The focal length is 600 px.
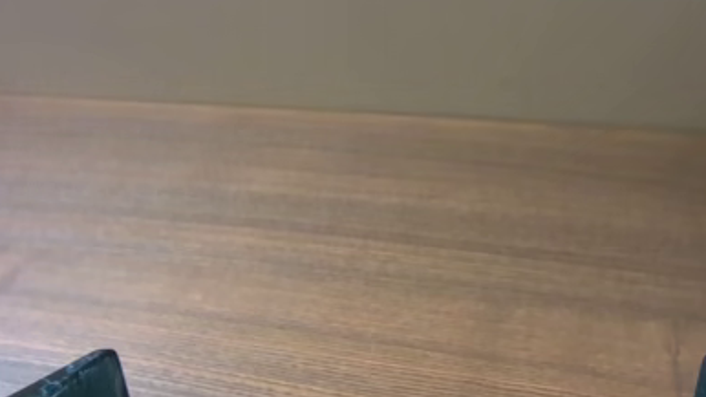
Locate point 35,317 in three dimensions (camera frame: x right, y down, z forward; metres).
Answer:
(-0.200, 0.075, 0.409)

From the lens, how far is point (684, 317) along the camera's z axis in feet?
1.132

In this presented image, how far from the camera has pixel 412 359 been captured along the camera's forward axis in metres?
0.343

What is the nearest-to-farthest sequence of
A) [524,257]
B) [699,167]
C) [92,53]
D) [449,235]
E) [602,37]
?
1. [524,257]
2. [449,235]
3. [699,167]
4. [602,37]
5. [92,53]

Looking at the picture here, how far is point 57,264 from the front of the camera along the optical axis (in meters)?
0.457

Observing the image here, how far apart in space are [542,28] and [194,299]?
38.9cm

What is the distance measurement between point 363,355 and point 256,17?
410 mm

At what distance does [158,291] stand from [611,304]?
29.7 centimetres

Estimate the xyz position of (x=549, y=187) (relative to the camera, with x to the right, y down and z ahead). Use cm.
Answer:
(16.7, -0.9, 48.7)

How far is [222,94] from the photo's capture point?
0.694 meters

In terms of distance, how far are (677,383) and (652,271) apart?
97 millimetres

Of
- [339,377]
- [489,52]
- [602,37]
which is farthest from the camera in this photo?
[489,52]

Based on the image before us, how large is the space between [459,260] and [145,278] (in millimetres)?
218

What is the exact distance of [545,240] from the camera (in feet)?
1.396

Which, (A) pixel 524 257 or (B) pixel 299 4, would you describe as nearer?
(A) pixel 524 257

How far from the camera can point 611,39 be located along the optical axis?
529 mm

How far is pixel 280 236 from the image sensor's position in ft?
1.517

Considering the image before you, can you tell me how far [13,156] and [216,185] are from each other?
231 mm

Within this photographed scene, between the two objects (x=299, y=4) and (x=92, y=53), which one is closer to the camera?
(x=299, y=4)

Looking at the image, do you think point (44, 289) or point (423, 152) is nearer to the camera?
point (44, 289)

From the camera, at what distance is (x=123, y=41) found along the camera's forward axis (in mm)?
695

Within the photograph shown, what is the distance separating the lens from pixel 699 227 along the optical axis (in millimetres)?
420

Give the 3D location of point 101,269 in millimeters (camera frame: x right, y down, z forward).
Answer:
(-176, 50, 447)
